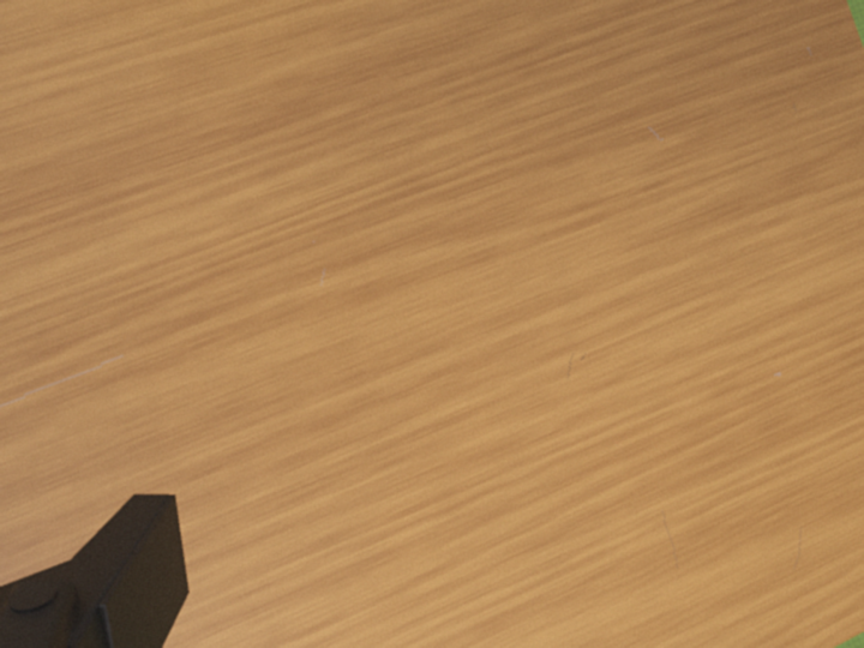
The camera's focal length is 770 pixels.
offset from gripper axis to the surface at (55, 253) - Left: 11 cm; up: 2 cm.
distance from camera to the surface at (415, 444) - 21 cm.
the surface at (415, 444) horizontal side vs hand - Left.
the surface at (199, 360) sideways distance from gripper - Left: 7 cm.
forward TCP travel left to the surface at (199, 360) - 10 cm.
